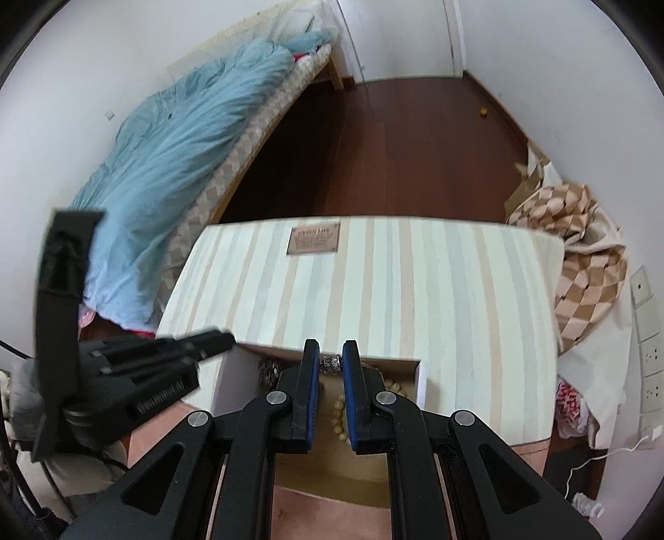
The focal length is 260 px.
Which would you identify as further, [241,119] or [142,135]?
[142,135]

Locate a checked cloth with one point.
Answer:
(580, 257)

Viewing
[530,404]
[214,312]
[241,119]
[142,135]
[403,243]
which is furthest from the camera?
[142,135]

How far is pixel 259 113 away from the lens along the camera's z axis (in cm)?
69.9

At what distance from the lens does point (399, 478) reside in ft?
0.147

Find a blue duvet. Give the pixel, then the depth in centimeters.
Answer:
[178,137], 49.2 centimeters

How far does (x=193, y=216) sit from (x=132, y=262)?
0.642 feet

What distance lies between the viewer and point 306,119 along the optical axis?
151.7cm

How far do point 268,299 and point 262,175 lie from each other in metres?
1.181

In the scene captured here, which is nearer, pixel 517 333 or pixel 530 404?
pixel 530 404

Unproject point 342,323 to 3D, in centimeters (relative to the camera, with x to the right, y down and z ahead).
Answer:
(1.4, 4.5, 28.3)

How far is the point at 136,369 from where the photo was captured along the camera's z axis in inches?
4.30

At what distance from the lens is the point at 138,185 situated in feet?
1.287

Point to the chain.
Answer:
(330,362)

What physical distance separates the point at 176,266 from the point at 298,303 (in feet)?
1.121

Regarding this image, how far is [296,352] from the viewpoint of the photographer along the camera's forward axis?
0.692ft

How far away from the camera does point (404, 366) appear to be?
198 mm

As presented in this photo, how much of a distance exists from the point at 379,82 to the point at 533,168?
5.534 ft

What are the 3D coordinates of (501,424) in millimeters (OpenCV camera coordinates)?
(168, 138, 180)

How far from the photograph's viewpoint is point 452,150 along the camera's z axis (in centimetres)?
99.4
